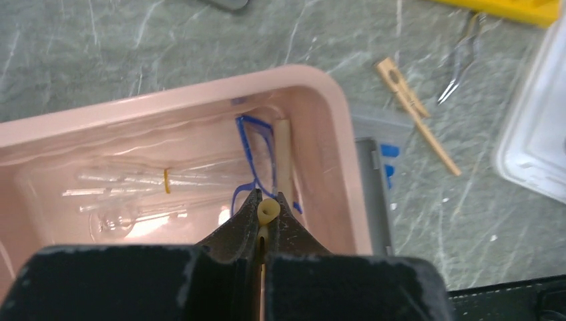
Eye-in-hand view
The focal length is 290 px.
As the crow flies, the short yellow rubber tube @ x=268, y=210 to the pink bin @ x=167, y=100 is 0.084 m.
The picture puts the short yellow rubber tube @ x=268, y=210 at a depth of 0.112 m.
In this photo, of the pink bin @ x=167, y=100 and pixel x=320, y=52, the one closer to the camera is the pink bin @ x=167, y=100.
Out of pixel x=204, y=206 and pixel x=500, y=269, closest to the camera is pixel x=204, y=206.
